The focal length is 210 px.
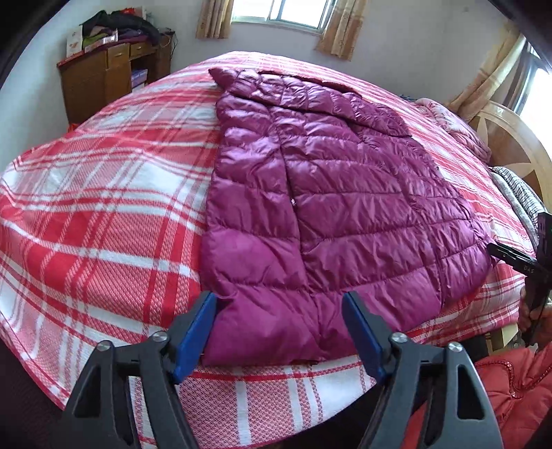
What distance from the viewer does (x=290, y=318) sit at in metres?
0.132

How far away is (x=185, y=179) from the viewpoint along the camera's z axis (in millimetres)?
180

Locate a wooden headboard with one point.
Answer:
[510, 145]

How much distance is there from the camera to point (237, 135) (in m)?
0.201

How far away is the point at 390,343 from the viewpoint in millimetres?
64

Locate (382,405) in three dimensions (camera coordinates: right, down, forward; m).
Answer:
(0.029, 0.046, 0.040)

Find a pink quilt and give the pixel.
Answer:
(455, 127)

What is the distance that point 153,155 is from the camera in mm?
187

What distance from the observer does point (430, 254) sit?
18.9cm

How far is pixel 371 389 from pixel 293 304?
10.3cm

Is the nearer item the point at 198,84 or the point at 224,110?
the point at 224,110

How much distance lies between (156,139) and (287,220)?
198 millimetres

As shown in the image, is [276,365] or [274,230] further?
[274,230]

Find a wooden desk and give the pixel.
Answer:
[106, 76]

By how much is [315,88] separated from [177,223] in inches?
13.77

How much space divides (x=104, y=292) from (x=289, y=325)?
11.8 centimetres

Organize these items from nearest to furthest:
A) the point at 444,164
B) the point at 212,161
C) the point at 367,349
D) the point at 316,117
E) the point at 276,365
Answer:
the point at 367,349
the point at 276,365
the point at 212,161
the point at 316,117
the point at 444,164

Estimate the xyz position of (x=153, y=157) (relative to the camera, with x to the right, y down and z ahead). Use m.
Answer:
(-0.129, -0.084, 0.183)

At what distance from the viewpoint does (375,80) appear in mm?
1701

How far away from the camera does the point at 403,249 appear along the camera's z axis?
0.184m
